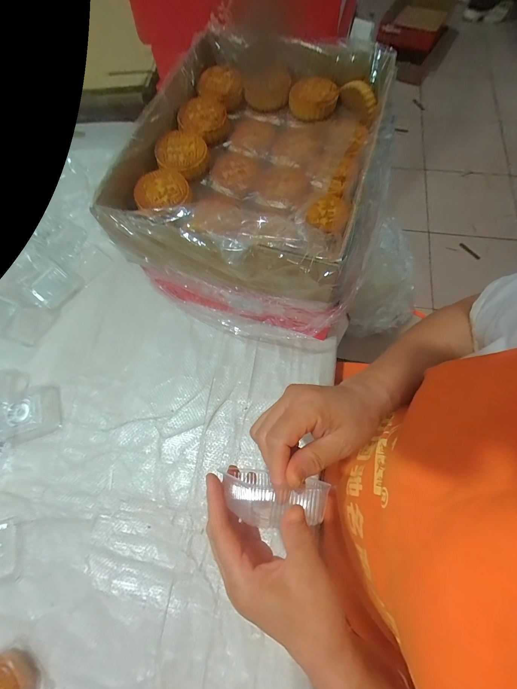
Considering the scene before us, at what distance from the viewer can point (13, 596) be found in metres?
0.36

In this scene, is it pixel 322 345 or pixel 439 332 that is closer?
pixel 439 332

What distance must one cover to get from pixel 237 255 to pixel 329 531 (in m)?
0.35

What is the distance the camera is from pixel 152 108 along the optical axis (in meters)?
0.38

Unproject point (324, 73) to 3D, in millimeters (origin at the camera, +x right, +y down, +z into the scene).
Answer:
(97, -399, 421)

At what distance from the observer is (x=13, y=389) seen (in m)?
0.45

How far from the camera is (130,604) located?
359 mm

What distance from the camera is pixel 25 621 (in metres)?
0.35

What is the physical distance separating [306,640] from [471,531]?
135 millimetres

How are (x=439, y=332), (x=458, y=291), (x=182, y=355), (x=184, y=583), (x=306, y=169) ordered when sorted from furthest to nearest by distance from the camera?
1. (x=458, y=291)
2. (x=182, y=355)
3. (x=306, y=169)
4. (x=184, y=583)
5. (x=439, y=332)

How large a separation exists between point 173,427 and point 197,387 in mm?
69

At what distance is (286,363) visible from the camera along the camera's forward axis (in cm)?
45.8

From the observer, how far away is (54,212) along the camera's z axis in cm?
56.4

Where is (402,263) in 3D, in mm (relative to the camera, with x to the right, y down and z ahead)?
(472, -266, 934)

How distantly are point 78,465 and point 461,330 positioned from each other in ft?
1.75

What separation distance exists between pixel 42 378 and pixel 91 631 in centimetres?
34.9

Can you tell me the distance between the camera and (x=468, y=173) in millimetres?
1176

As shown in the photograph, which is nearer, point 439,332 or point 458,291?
point 439,332

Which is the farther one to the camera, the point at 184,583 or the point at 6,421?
the point at 6,421

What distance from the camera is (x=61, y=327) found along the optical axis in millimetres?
491

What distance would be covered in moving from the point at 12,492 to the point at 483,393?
574 mm

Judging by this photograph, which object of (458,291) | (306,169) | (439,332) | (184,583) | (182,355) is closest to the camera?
(439,332)

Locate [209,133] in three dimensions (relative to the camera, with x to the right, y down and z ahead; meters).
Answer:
(-0.070, -0.303, 0.410)
